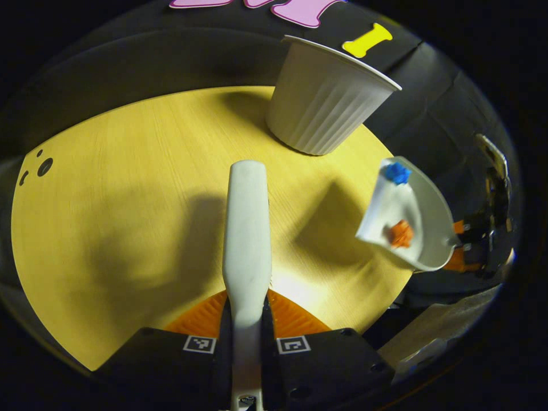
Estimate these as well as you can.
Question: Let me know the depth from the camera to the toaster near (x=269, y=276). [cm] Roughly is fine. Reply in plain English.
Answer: I don't see a toaster.

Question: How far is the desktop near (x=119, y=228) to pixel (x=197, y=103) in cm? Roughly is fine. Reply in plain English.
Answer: ~30 cm

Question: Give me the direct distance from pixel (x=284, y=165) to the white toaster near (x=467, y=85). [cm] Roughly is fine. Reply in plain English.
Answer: I don't see any white toaster in this image.

